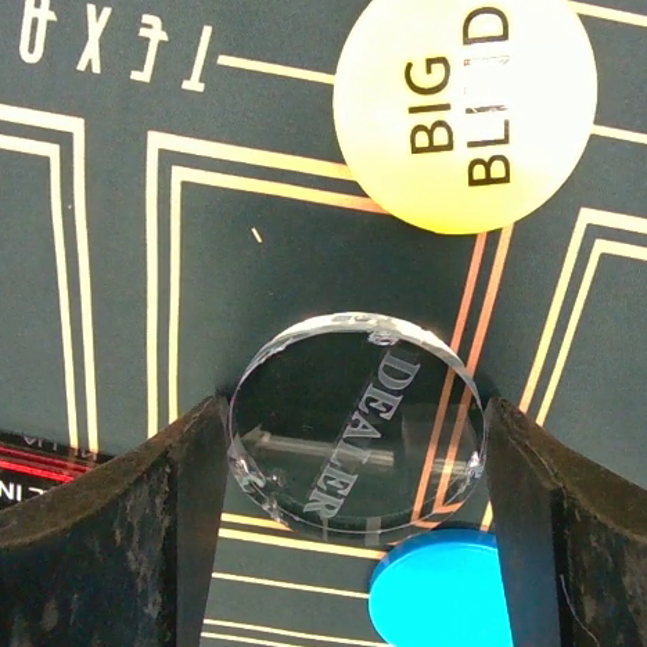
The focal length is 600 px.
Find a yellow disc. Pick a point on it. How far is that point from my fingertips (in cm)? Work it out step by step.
Where the fingertips would meet: at (362, 411), depth ≈ 14.9 cm
Yellow disc: at (467, 71), depth ≈ 11.3 cm
Forward = object depth − fingertip depth = 11.3 − 14.9 = -3.6 cm
Right of the fingertips ≈ 2.1 cm
Down from the fingertips ≈ -6.9 cm
Distance = √(forward² + right² + down²) = √((-3.6)² + 2.1² + (-6.9)²) = 8.1 cm
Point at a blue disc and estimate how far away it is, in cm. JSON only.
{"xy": [438, 595], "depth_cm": 17.2}
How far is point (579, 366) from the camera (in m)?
0.145
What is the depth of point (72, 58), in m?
0.117
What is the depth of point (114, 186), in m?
0.127
